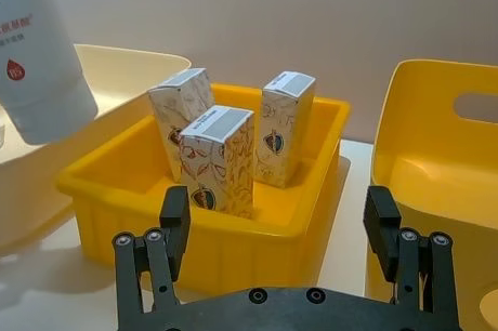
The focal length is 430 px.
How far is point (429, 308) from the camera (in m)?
0.128
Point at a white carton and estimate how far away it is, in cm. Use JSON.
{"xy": [287, 95], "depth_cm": 37.7}
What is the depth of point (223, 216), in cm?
25.7
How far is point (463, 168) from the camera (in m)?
0.455
